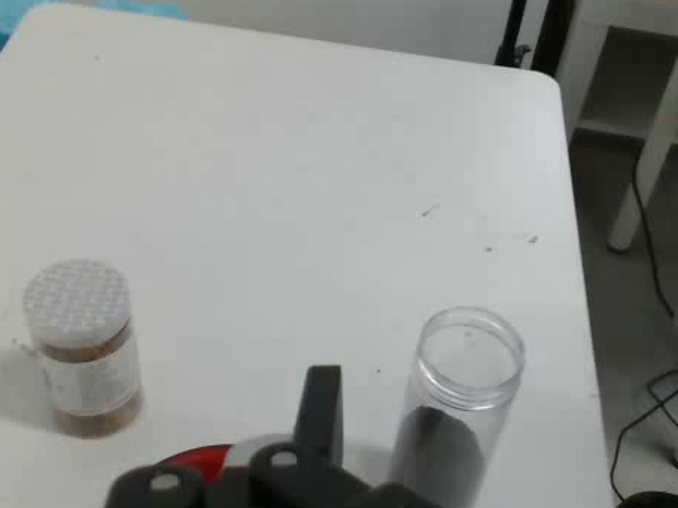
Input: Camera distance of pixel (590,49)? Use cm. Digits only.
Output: 141
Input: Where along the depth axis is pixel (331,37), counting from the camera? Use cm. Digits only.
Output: 144
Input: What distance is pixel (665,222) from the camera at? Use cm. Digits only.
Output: 167
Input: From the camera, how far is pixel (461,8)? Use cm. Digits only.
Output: 138
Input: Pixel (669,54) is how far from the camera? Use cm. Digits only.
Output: 168
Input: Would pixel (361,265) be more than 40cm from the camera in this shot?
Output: yes
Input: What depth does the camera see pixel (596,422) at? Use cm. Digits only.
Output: 69
